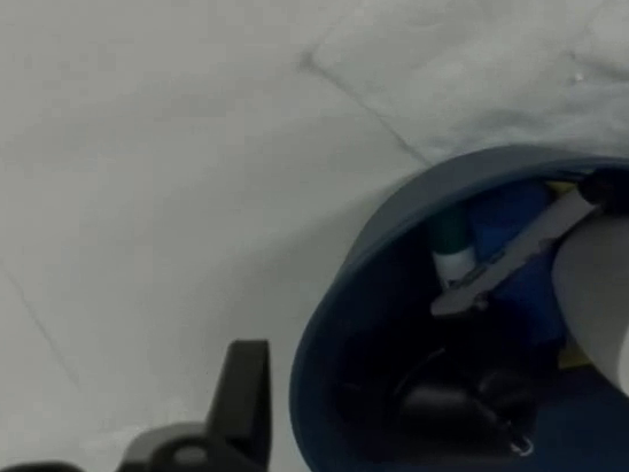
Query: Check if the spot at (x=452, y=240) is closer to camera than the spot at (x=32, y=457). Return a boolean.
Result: True
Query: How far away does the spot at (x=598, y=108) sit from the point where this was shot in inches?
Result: 12.5 inches or so.
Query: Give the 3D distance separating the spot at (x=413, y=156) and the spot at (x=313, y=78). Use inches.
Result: About 2.0 inches.
